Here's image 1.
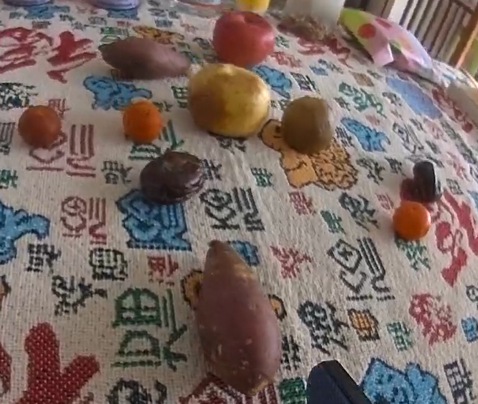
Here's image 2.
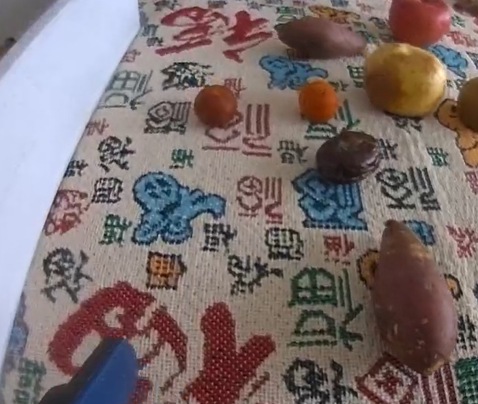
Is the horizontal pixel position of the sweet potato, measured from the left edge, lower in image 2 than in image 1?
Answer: no
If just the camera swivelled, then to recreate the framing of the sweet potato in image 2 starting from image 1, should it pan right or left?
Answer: left
